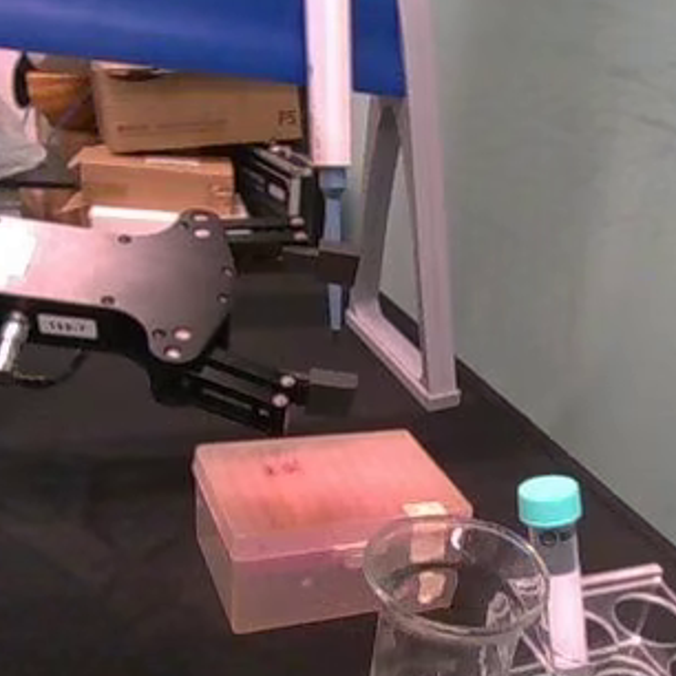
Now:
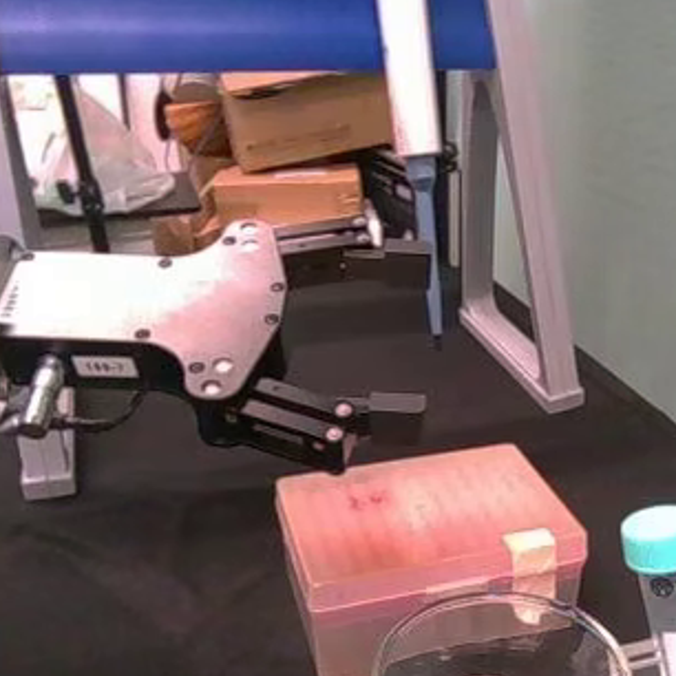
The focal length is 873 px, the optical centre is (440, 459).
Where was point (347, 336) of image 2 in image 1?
[239, 326]
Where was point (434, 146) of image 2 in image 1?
[346, 160]
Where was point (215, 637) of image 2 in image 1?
[130, 586]
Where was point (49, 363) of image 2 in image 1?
[16, 318]
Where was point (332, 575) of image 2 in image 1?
[252, 529]
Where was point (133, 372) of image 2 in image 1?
[94, 333]
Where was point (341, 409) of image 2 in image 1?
[285, 380]
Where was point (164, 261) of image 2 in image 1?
[124, 237]
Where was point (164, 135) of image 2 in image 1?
[22, 103]
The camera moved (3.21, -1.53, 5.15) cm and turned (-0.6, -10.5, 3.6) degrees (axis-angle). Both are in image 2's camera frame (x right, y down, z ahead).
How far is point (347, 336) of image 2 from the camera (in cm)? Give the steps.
Match in image 1: (239, 326)
Lens distortion: small
With the camera's turn undone = (239, 326) rotated by (0.6, 10.5, -3.6) degrees = (394, 328)
Parallax in x = 394 - 347 = 47 px
Pixels from centre = 394 - 440 = -46 px
Depth = (focal length * move right - pixels from centre * move ahead) / parallax = (873 * 3.21 - (-46) * 5.15) / 47 = (2802.33 - (-236.9)) / 47 = 3039.23 / 47 = 64.7 cm
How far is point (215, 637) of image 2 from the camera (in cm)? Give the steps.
Match in image 1: (130, 586)
Lens distortion: small
With the camera's turn undone = (130, 586) rotated by (0.6, 10.5, -3.6) degrees = (309, 585)
Parallax in x = 309 - 215 = 94 px
Pixels from centre = 309 - 440 = -131 px
Depth = (focal length * move right - pixels from centre * move ahead) / parallax = (873 * 3.21 - (-131) * 5.15) / 94 = (2802.33 - (-674.65)) / 94 = 3476.98 / 94 = 37.0 cm
